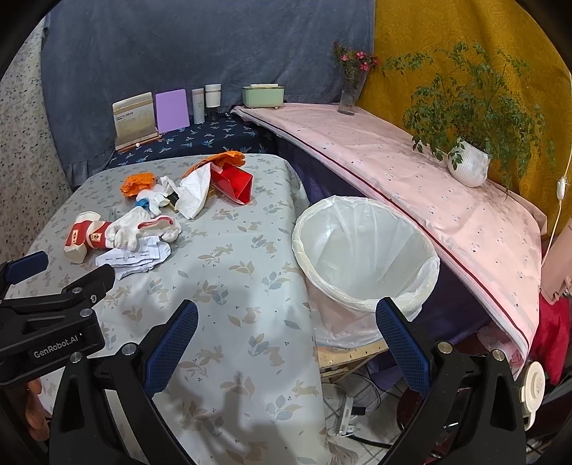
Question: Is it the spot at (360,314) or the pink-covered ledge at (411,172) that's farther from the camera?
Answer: The pink-covered ledge at (411,172).

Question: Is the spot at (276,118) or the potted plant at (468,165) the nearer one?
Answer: The potted plant at (468,165).

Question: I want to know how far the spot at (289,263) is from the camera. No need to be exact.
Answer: Approx. 30 centimetres.

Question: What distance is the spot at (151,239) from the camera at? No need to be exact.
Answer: Approx. 28 centimetres.

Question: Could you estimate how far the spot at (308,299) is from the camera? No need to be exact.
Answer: Approx. 28 centimetres.

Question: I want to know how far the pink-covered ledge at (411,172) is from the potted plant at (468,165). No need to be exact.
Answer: Approx. 23 centimetres.

